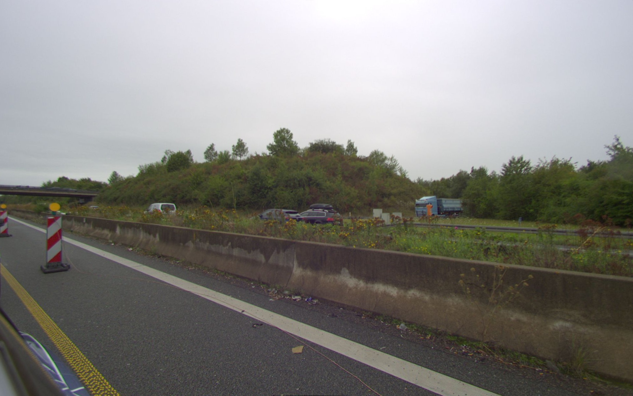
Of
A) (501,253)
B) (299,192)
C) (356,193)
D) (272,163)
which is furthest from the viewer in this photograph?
(272,163)

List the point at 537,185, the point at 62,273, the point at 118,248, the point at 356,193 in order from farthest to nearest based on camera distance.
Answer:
the point at 356,193 → the point at 537,185 → the point at 118,248 → the point at 62,273

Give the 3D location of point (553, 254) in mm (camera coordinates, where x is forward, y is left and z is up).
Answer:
(3494, -2570, -595)

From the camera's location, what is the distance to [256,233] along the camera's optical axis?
6.96m

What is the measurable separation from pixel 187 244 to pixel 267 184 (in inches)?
2066

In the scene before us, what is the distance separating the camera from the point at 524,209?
124 feet

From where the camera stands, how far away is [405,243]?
4.76 meters

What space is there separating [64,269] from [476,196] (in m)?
48.5

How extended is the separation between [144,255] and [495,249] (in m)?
8.61

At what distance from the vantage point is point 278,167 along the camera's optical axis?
69014 millimetres

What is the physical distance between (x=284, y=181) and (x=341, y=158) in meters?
19.2

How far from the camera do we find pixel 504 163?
127 feet

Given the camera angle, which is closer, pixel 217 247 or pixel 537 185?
pixel 217 247

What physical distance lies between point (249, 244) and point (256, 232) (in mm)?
756

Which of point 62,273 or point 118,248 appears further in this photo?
point 118,248

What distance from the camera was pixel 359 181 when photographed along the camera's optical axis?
69247 mm

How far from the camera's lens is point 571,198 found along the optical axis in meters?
29.3

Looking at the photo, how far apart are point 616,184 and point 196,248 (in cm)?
3336

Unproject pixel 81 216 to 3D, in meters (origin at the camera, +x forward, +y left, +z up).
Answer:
(17.27, 12.08, -1.02)

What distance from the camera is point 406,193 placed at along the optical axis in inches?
2707

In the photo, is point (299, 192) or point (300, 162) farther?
point (300, 162)

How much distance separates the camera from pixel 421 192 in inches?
2998

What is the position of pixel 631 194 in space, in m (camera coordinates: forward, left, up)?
(24.66, -23.96, 0.20)
